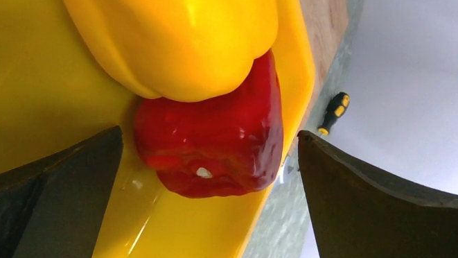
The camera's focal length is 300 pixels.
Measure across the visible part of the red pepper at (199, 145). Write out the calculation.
True size ≈ 6.8 cm
Opposite edges: (148, 165), (280, 114)
Size in the image = √((280 - 148)² + (165 - 114)²) = 142 px
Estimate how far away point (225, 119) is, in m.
0.13
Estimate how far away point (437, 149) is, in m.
0.47
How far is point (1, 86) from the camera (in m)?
0.11
